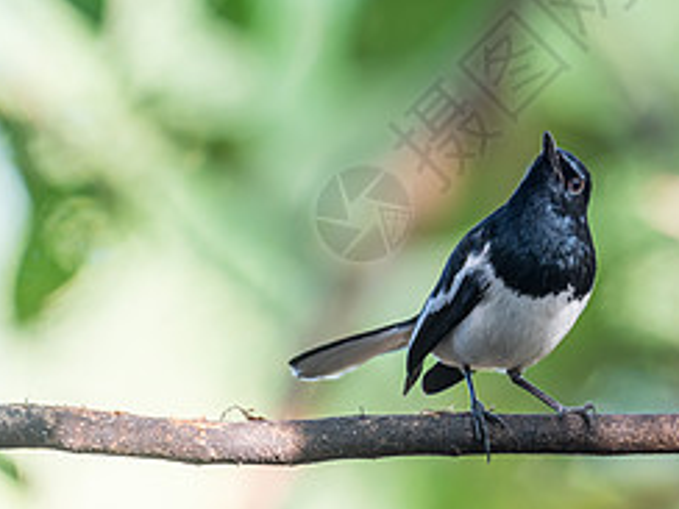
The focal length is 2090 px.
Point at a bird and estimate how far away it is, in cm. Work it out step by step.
Position in the image: (493, 296)
Endpoints: (301, 379), (591, 196)
Size in the image = sqrt((591 - 301)**2 + (379 - 196)**2) = 343 px
Real size ~ 16.5 cm
Distance from the camera = focal length * real size / size in the image = 2090 * 16.5 / 343 = 100.5 cm
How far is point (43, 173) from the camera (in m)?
1.03
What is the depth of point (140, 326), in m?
1.25
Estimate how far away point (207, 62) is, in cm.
126.8
